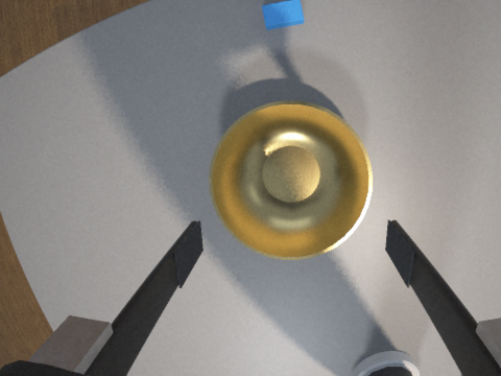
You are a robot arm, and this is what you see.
the block left/right from fingers - left: 0.4 inches
depth reading for the bowl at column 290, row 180 - 12.8 inches
pixel column 317, row 219 from gripper fingertips - 6.1 inches
left or right from the fingertips to pixel column 482, row 215 - right
remaining stroke from the fingertips to the block - 5.7 inches
pixel column 253, row 185 left-right relation to gripper - left
